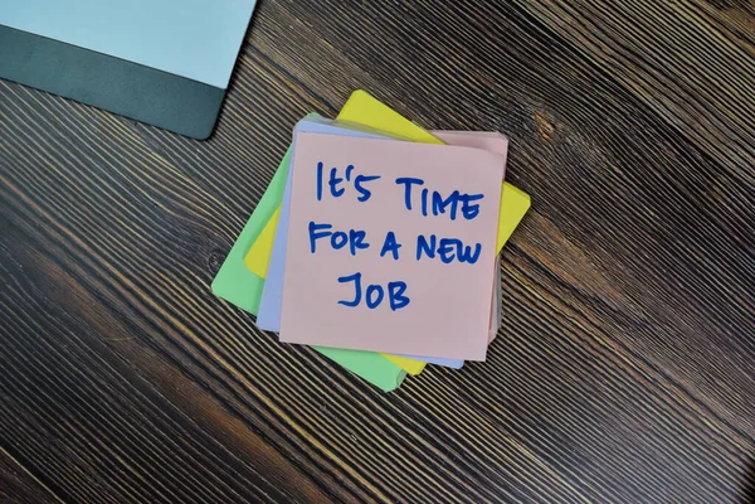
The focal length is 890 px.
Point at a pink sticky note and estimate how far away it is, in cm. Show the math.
Position in the image: (422, 233)
Edge pixels: (351, 137), (429, 354)
Apparent span = √((429 − 351)² + (354 − 137)²) = 231 px
Physical span ≈ 8.4 cm
Distance from the camera = focal length × physical span / apparent span = 890 × 8.4 / 231 = 32.4 cm
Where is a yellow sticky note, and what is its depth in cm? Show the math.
Position in the image: (413, 132)
Edge pixels: (247, 253), (516, 188)
Apparent span = √((516 − 247)² + (253 − 188)²) = 277 px
Physical span ≈ 10.1 cm
Distance from the camera = focal length × physical span / apparent span = 890 × 10.1 / 277 = 32.5 cm
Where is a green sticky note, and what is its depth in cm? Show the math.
Position in the image: (253, 285)
Edge pixels: (243, 229), (386, 391)
Apparent span = √((386 − 243)² + (391 − 229)²) = 216 px
Physical span ≈ 7.9 cm
Distance from the camera = focal length × physical span / apparent span = 890 × 7.9 / 216 = 32.6 cm
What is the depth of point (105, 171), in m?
0.327
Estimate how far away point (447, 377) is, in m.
0.327
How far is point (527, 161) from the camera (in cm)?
32.6
